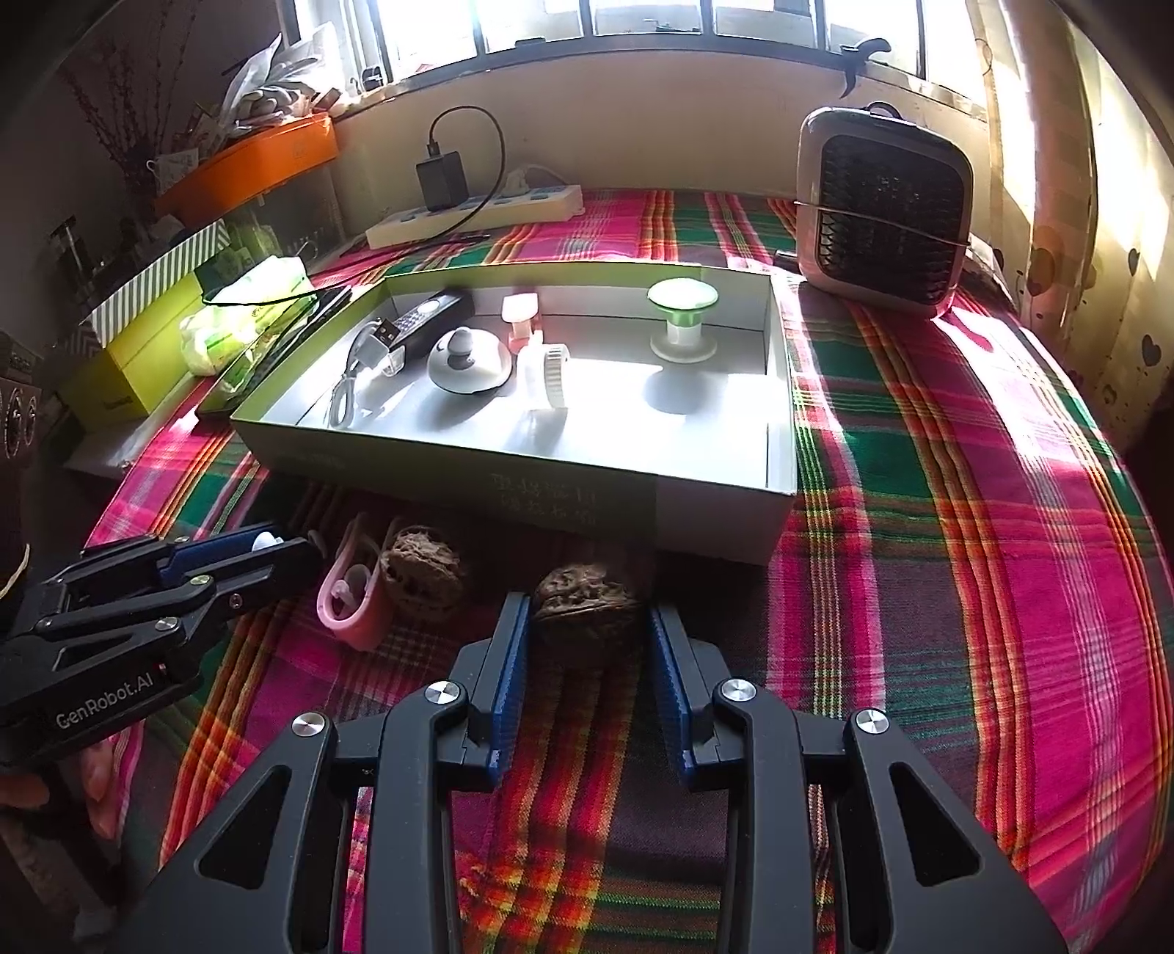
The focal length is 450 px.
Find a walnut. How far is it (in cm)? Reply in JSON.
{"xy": [585, 614], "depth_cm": 10.9}
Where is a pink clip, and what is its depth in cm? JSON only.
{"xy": [352, 597], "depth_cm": 13.1}
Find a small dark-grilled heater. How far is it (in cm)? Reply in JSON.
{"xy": [886, 190], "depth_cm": 17.4}
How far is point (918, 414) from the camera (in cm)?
17.2
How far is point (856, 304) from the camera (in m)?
0.241
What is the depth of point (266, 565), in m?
0.122
